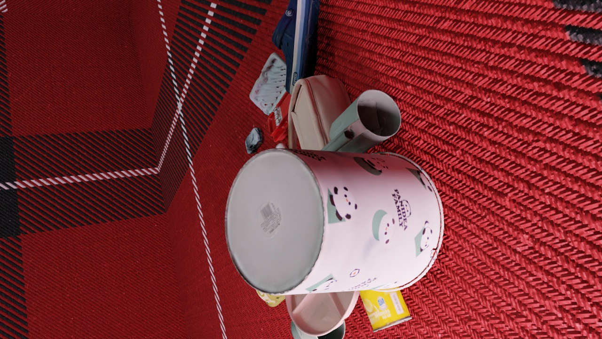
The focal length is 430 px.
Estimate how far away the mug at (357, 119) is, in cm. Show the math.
Opposite edges: (324, 150), (383, 91)
Actual size ~ 13.9 cm
Apparent size = sqrt((383 - 324)**2 + (150 - 91)**2) = 83 px
Distance from the camera = focal length * actual size / apparent size = 430 * 13.9 / 83 = 72.0 cm
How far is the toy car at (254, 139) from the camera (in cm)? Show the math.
Opposite edges: (261, 130), (246, 151)
Actual size ~ 7.4 cm
Apparent size = sqrt((261 - 246)**2 + (151 - 130)**2) = 26 px
Distance from the camera = focal length * actual size / apparent size = 430 * 7.4 / 26 = 122.4 cm
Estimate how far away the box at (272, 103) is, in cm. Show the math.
Opposite edges: (277, 54), (270, 136)
Actual size ~ 19.7 cm
Apparent size = sqrt((277 - 270)**2 + (136 - 54)**2) = 82 px
Distance from the camera = focal length * actual size / apparent size = 430 * 19.7 / 82 = 103.3 cm
